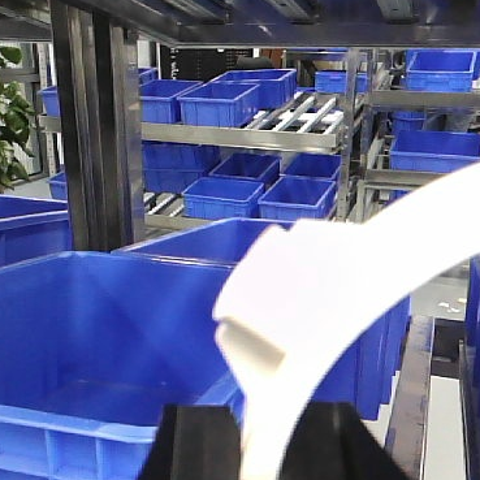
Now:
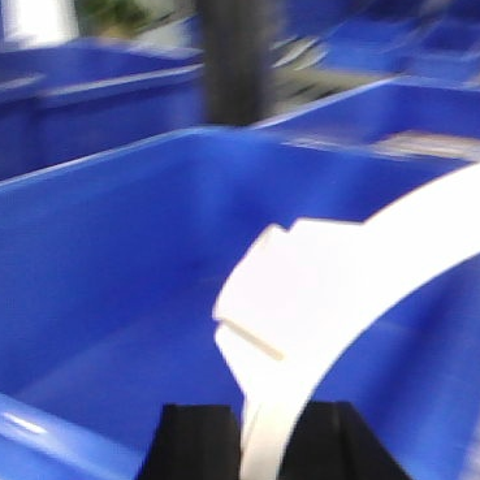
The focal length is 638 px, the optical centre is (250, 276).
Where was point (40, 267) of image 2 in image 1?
out of view
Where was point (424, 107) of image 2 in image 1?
hidden
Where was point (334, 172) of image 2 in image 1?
[187, 281]
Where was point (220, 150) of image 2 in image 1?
[92, 268]
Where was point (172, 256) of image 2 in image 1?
[49, 361]
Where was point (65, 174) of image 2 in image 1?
out of view
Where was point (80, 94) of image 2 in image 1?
out of view
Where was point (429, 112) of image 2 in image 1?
hidden
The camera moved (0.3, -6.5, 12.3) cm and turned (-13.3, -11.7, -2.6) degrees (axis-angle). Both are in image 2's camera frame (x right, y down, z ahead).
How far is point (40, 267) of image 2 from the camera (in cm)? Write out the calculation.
Same point in image 1: out of view, so can't triangulate
Depth ≈ 47.7 cm
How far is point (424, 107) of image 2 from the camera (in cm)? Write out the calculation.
Same point in image 1: hidden, so can't triangulate
Depth ≈ 92.3 cm
